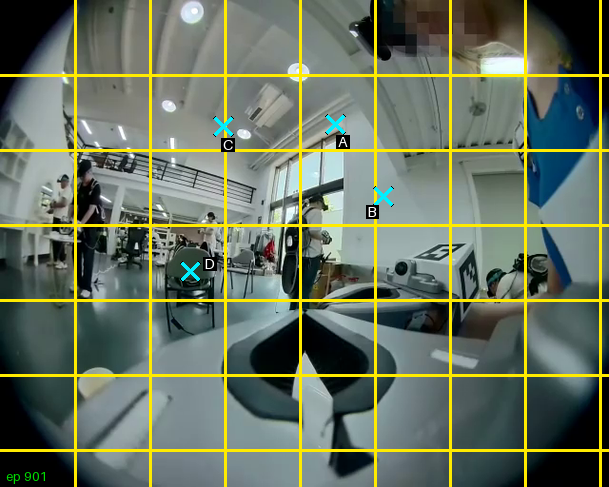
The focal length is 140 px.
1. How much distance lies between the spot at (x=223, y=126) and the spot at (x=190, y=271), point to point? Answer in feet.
21.8 feet
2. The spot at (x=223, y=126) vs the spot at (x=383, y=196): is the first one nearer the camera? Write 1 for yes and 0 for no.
0
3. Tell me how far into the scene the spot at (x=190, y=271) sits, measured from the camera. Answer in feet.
3.4 feet
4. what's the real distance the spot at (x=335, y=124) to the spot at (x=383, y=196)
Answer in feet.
9.0 feet
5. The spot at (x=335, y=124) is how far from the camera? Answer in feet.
11.1 feet
